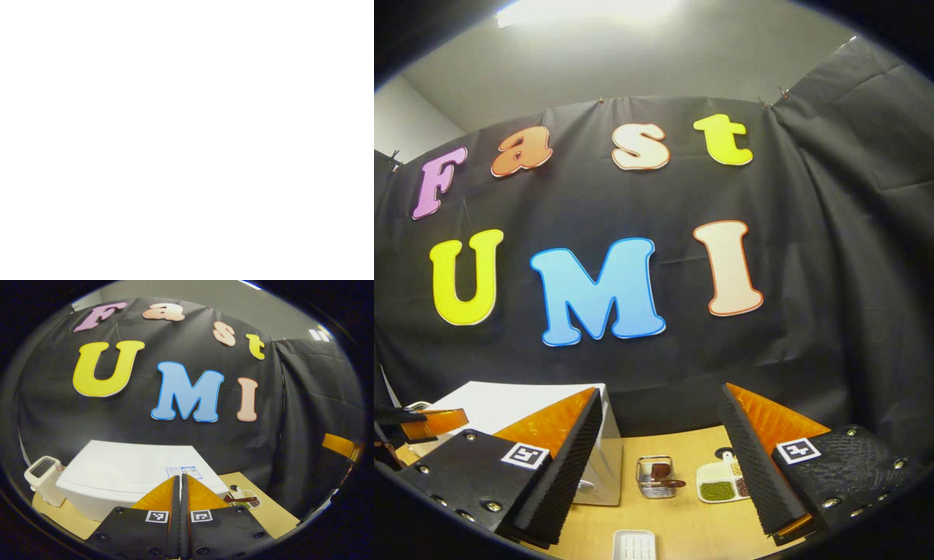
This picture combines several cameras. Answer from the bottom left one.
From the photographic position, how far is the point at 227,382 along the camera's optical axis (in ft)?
2.129

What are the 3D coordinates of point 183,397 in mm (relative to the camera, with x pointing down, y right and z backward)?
(-120, -15, -591)

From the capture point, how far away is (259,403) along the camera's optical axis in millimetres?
752

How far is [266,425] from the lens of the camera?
2.573 feet

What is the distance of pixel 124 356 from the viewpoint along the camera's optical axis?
45.1cm

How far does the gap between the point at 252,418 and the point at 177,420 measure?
1.655 ft

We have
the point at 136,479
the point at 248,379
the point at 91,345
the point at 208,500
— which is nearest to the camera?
the point at 208,500

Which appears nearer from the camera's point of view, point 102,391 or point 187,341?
point 102,391

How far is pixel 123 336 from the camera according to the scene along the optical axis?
1.396 feet

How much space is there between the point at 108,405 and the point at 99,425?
0.361 feet

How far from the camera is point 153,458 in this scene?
36.1 cm

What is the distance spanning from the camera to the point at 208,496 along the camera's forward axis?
3.58 inches

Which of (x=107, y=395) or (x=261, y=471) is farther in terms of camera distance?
(x=261, y=471)

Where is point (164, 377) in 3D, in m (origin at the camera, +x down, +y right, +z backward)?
(-0.221, -0.101, -0.542)

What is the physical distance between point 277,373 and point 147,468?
114.1 cm

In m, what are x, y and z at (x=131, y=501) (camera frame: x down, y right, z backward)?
(0.181, -0.104, -0.175)

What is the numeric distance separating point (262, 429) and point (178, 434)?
607 millimetres

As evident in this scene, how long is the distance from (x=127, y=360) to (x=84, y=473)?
526 millimetres

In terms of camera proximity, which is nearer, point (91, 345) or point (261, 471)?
point (91, 345)

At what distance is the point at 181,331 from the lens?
0.508 metres

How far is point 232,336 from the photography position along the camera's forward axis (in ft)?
2.012

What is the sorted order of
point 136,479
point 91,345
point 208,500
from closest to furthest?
point 208,500 < point 136,479 < point 91,345

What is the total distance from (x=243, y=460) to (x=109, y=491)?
2.685ft
